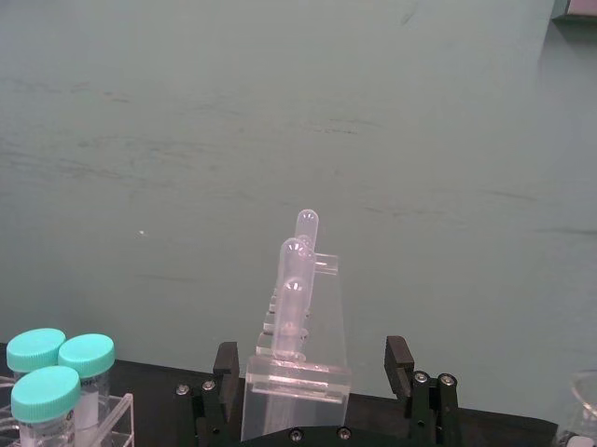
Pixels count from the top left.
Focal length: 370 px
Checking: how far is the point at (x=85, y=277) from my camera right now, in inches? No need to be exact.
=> 27 in
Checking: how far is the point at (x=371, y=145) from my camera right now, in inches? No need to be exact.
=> 23 in
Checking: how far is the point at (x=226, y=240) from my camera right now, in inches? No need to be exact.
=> 26 in
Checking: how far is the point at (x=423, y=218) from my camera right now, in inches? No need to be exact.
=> 24 in
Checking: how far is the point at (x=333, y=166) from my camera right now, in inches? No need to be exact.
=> 24 in
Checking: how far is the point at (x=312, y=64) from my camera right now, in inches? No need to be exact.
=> 22 in
